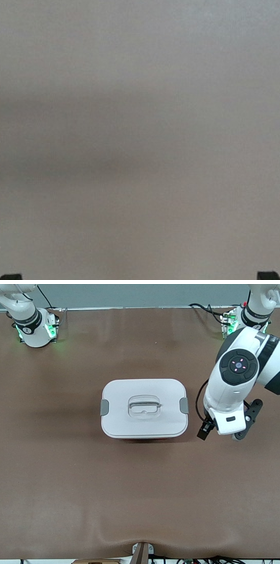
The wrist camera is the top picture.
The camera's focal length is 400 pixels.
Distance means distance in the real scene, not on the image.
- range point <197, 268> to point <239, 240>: 9 cm
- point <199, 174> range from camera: 63 cm
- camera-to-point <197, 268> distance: 68 cm
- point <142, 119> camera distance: 62 cm
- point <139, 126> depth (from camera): 62 cm
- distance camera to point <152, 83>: 60 cm
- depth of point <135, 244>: 68 cm
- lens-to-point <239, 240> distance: 66 cm
